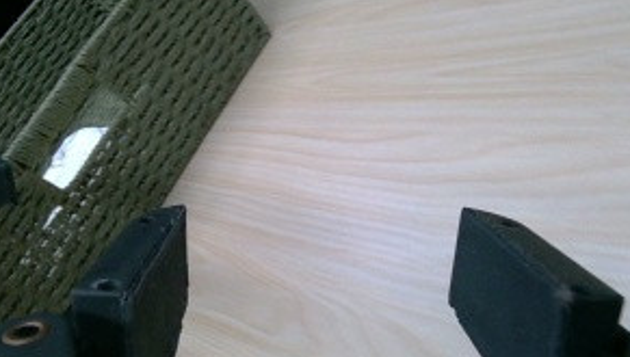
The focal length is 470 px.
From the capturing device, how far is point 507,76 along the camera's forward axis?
0.932 feet

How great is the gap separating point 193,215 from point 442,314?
0.21 meters

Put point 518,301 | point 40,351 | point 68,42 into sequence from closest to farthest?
point 40,351
point 518,301
point 68,42

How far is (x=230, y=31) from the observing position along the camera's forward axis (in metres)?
0.42

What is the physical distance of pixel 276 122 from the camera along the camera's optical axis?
1.217ft

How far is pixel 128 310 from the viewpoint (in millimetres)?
64

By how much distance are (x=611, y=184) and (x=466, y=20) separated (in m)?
0.16

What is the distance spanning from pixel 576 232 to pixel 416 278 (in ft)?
0.24

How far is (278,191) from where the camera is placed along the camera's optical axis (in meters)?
0.32

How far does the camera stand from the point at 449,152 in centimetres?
27.3

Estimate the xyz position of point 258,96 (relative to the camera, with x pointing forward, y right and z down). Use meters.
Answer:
(0.406, -0.049, -0.070)

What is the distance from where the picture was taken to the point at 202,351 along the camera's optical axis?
27.7cm

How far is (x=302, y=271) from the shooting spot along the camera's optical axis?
0.28 m

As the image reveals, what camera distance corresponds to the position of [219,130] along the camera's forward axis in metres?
0.41

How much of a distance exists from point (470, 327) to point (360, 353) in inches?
5.86

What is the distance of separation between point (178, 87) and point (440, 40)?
205 millimetres

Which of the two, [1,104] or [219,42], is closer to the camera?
[219,42]

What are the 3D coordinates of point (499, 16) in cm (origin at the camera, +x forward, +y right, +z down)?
(31.6, 11.6, -10.3)

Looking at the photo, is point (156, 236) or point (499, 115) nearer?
point (156, 236)

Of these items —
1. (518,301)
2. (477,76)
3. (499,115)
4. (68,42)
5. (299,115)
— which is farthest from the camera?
(68,42)

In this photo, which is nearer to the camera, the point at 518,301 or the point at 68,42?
the point at 518,301

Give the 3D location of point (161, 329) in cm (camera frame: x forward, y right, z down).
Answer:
(7.7, -2.6, 2.6)

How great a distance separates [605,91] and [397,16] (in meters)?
0.17
